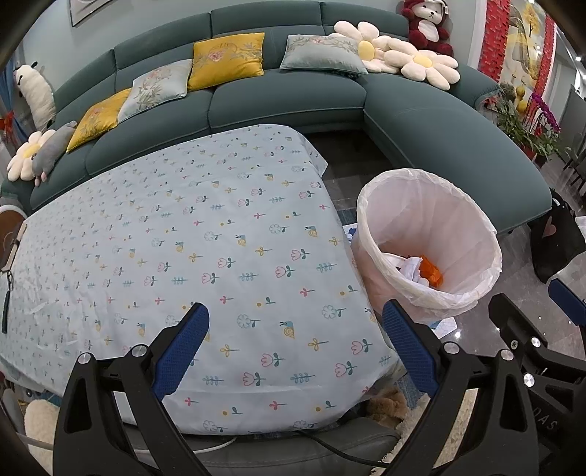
Between the table at x=165, y=227 and point x=200, y=62, the one lying at greater depth is point x=200, y=62.
The image puts point x=289, y=249 at a depth of two hundred ninety-three millimetres.
Point x=370, y=223 appears at a camera distance of three hundred ninety-eight millimetres.
Of point x=275, y=212 and point x=373, y=248, the camera is closer to point x=373, y=248.
From the lens, point x=416, y=167 is about six hundred nine millimetres away.
The distance from the camera to point x=460, y=120 is six hundred twenty-eight millimetres.
